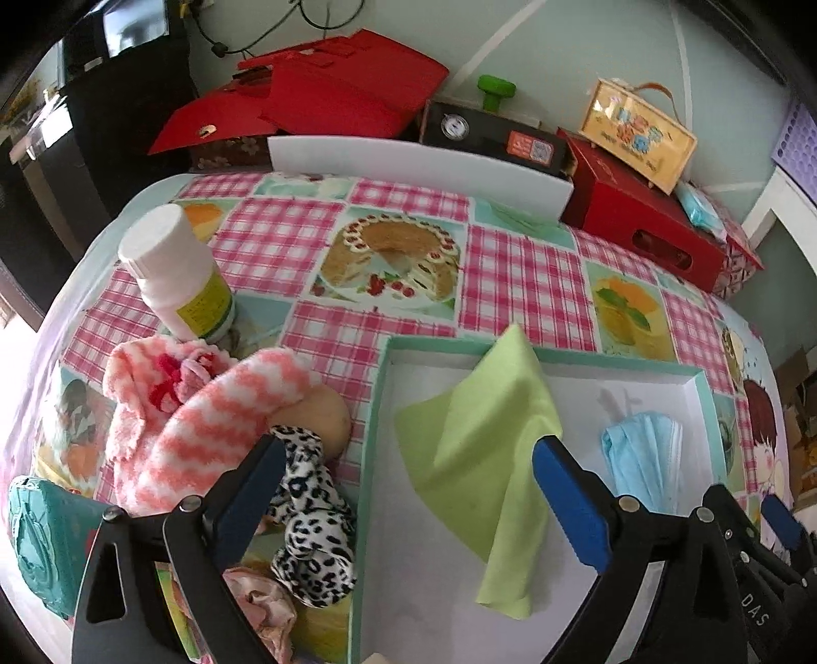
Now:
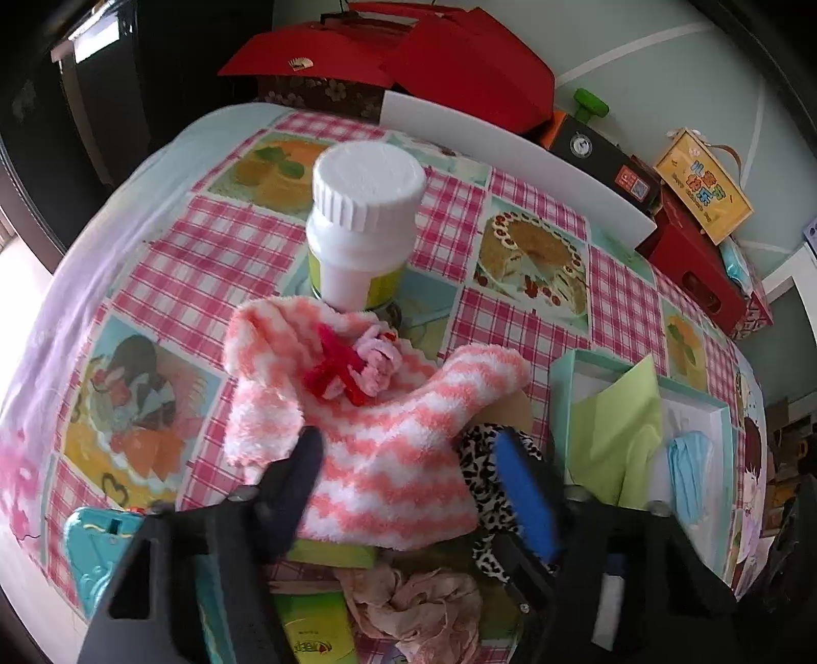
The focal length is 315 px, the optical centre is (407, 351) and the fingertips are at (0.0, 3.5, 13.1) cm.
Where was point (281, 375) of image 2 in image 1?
[129, 393]
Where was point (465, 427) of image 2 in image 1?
[239, 426]
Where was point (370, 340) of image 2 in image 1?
[187, 361]
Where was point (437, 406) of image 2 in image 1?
[190, 405]
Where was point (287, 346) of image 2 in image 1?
[141, 373]
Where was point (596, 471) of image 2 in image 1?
[456, 482]
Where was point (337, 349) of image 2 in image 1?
[170, 371]
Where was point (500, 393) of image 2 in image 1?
[256, 390]
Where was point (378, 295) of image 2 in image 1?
[198, 324]
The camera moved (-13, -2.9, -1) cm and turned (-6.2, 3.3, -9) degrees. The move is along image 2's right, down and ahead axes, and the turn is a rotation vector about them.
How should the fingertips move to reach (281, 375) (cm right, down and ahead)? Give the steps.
In image 1: (129, 393)
Lens distortion: too large to triangulate
Estimated depth ≈ 14.4 cm
Right of the camera ≈ -6.1 cm
Down from the camera ≈ 1.2 cm
Offset = (right, down, depth) − fingertips = (-6.1, 1.2, 14.4) − (0.0, 3.5, 13.1) = (-6.1, -2.3, 1.3) cm
Between the fingers? no
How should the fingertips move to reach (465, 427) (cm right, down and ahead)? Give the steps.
In image 1: (239, 426)
Lens distortion: too large to triangulate
Estimated depth ≈ 16.8 cm
Right of the camera ≈ 3.2 cm
Down from the camera ≈ 4.2 cm
Offset = (right, down, depth) − fingertips = (3.2, 4.2, 16.8) − (0.0, 3.5, 13.1) = (3.2, 0.7, 3.7) cm
Between the fingers? no
